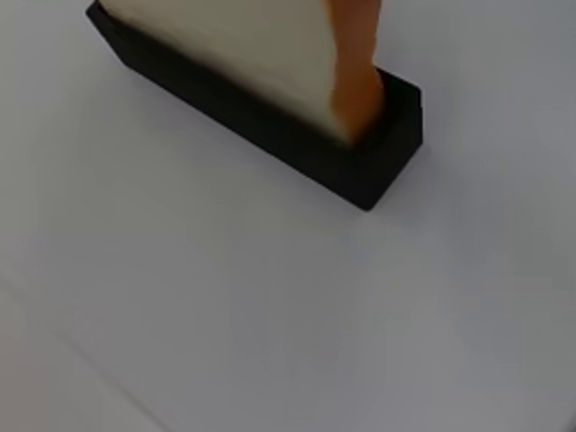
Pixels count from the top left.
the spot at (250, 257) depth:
22 centimetres
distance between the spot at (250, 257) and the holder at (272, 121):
5 centimetres
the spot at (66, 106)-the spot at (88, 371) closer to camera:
the spot at (88, 371)
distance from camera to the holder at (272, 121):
21 centimetres
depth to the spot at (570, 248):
20 centimetres
